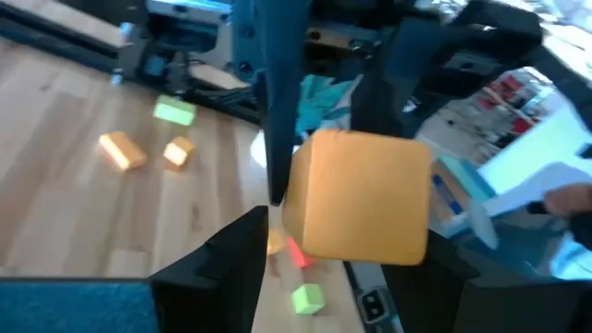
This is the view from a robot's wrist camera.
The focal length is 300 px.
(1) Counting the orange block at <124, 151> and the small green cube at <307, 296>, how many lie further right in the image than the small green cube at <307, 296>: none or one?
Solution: none
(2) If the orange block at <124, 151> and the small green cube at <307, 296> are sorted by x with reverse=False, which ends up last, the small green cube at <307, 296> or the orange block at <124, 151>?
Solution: the small green cube
